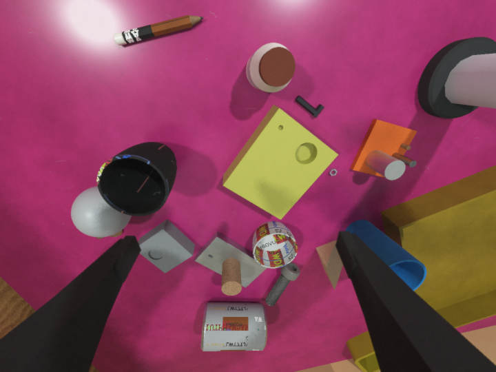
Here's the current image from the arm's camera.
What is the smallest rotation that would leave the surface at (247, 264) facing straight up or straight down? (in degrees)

0°

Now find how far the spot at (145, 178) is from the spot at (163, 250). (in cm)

11.3cm

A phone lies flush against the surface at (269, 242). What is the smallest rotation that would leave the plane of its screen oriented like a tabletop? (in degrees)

0°

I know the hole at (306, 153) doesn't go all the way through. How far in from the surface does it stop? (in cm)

1.4cm

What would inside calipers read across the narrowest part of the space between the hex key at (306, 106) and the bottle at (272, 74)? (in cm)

3.1cm

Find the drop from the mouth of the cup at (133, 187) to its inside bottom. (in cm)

8.1cm

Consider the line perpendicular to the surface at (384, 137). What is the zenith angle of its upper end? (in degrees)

0°

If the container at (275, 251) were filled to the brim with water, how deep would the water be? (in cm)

3.3cm

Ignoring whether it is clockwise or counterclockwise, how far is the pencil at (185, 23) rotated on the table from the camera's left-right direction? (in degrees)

13°

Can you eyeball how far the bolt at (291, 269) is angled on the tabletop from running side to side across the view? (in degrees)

67°

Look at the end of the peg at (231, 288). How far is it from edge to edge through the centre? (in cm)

3.0cm

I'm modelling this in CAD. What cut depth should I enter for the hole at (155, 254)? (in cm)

0.3cm

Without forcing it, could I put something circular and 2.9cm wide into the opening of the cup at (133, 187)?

yes

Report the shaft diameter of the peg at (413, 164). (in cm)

0.9cm

